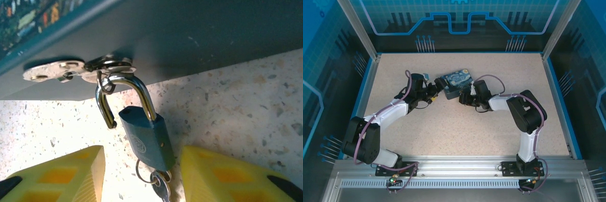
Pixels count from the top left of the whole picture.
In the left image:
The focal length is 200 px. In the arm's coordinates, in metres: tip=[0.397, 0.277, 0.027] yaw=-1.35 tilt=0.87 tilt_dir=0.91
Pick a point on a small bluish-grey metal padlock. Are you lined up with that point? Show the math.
Small bluish-grey metal padlock: pixel (145, 136)
Going straight down, the gripper lands at: (142, 155)
Offset right in the image ≈ 0.008 m
Offset up in the image ≈ 0.009 m
Image right, in the arm's axes = (cos(yaw), sin(yaw)) = (cos(-1.35), sin(-1.35)) = (0.219, -0.976)
Image up, in the arm's axes = (-sin(yaw), cos(yaw)) = (0.976, 0.219)
Move = offset right × image right + offset up × image up = 0.008 × (0.219, -0.976) + 0.009 × (0.976, 0.219) = (0.011, -0.006) m
Target = tip + move = (0.397, 0.277) + (0.011, -0.006) = (0.408, 0.271) m
Length of the move = √(0.011² + (-0.006)²) = 0.013 m
Lined up (within 0.02 m)? 0.013 < 0.02, so yes
